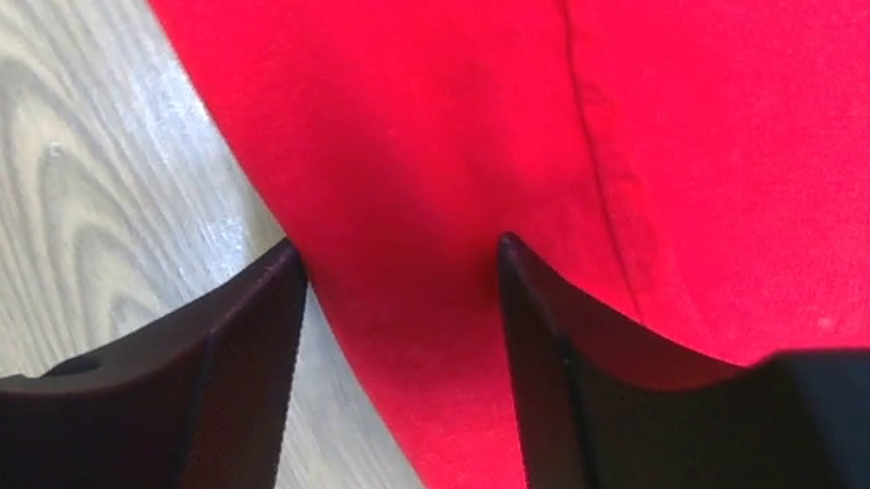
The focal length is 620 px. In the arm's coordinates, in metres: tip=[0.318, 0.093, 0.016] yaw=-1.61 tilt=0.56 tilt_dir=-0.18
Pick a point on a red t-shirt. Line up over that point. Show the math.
Red t-shirt: pixel (673, 19)
Spot straight below the gripper: (397, 243)
Gap right in the image ≈ 0.063 m
Gap up in the image ≈ 0.053 m
Image right, in the arm's axes = (cos(yaw), sin(yaw)) = (cos(-1.61), sin(-1.61)) = (-0.039, -0.999)
Image up, in the arm's axes = (-sin(yaw), cos(yaw)) = (0.999, -0.039)
Move = gap right × image right + gap up × image up = 0.063 × (-0.039, -0.999) + 0.053 × (0.999, -0.039) = (0.050, -0.065) m
Target = tip + move = (0.318, 0.093) + (0.050, -0.065) = (0.368, 0.028) m
Distance to move = √(0.050² + (-0.065)²) = 0.082 m
Lined up to begin with (within 0.02 m)? 0.082 ≥ 0.02, so no
